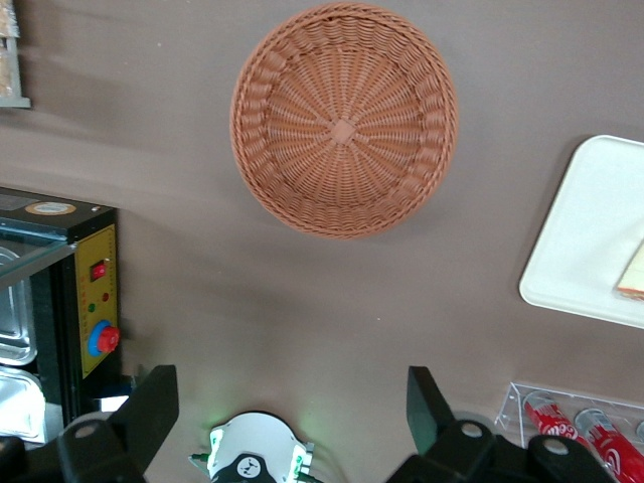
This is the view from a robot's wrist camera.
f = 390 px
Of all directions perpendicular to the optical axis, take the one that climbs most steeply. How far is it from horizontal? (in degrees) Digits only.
19
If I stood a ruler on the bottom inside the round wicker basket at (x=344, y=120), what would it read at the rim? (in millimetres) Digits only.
45
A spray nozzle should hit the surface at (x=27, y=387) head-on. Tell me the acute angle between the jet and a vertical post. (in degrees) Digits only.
6
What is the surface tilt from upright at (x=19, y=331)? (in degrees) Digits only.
84
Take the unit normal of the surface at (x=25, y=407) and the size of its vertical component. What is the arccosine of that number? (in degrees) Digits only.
4
